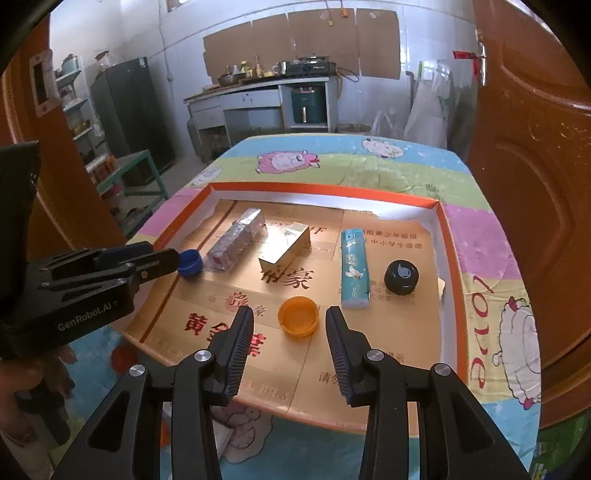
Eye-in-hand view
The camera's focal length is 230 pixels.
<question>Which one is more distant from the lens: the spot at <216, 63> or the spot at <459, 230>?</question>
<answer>The spot at <216, 63></answer>
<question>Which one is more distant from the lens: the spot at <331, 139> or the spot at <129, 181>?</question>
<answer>The spot at <129, 181></answer>
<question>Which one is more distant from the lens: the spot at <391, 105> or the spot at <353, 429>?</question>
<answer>The spot at <391, 105></answer>
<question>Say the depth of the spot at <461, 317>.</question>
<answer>Approx. 12.8 cm</answer>
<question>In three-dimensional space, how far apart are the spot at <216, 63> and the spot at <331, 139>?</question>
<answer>Approx. 211.4 cm</answer>
